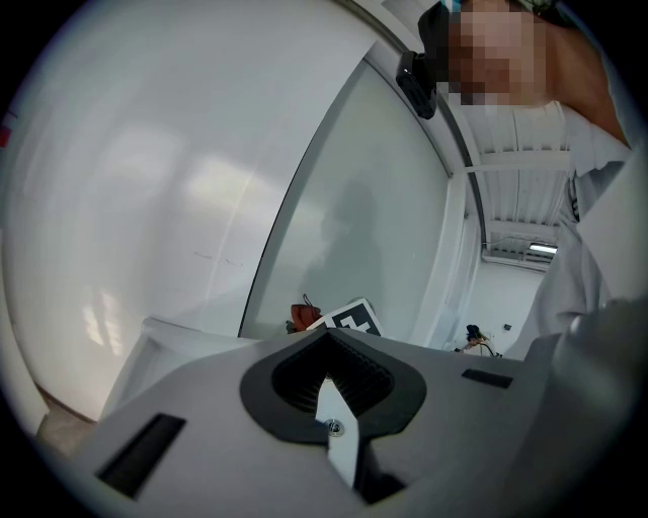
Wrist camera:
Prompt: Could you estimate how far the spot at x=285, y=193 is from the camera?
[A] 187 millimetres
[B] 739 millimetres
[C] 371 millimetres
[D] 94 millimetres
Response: C

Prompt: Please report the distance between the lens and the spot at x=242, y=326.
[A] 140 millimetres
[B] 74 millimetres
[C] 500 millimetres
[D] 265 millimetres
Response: C

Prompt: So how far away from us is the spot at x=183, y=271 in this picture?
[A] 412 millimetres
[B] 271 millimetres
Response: B

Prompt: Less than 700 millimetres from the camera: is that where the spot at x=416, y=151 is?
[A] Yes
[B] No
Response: B

